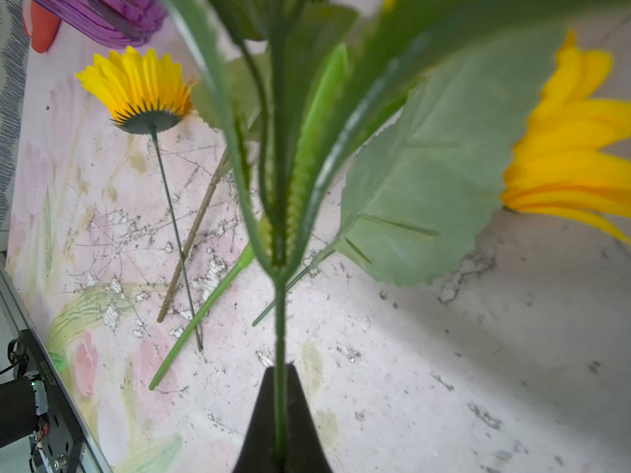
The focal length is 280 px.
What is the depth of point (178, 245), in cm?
21.3
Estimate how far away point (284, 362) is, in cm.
8.6
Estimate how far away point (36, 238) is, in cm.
39.3
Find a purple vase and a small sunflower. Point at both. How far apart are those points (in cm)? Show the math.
Purple vase: at (114, 9), depth ≈ 20.4 cm
Small sunflower: at (136, 84), depth ≈ 16.9 cm
Offset across the image ≈ 7.5 cm
Depth offset = 20.4 − 16.9 = 3.5 cm
Straight-line distance = √(offset across the image² + depth offset²) = √(7.5² + 3.5²) = 8.3 cm
